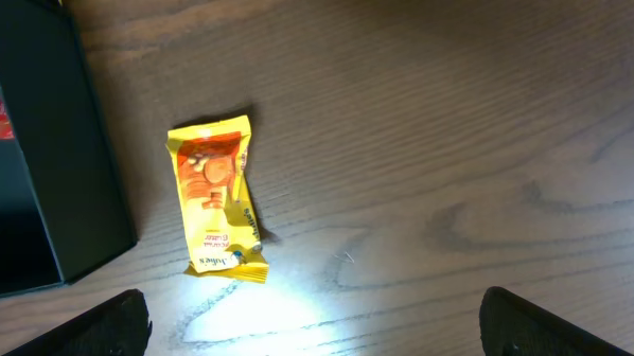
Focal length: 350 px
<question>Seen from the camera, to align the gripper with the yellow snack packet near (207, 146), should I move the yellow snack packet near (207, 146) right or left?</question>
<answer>right</answer>
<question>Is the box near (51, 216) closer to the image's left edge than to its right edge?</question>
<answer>yes</answer>
